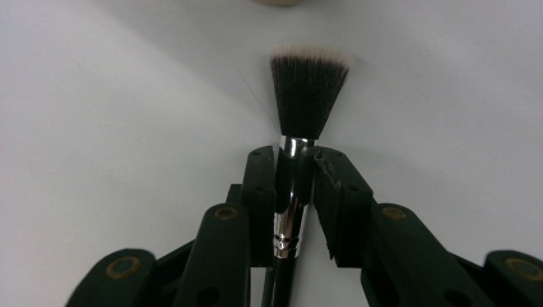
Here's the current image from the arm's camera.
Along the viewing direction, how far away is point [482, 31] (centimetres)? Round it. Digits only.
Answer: 10
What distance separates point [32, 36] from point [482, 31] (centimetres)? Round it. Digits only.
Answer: 16
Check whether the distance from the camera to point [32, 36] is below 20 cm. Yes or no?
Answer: yes
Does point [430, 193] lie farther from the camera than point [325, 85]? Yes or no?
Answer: yes
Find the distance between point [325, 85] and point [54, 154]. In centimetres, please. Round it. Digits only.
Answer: 11
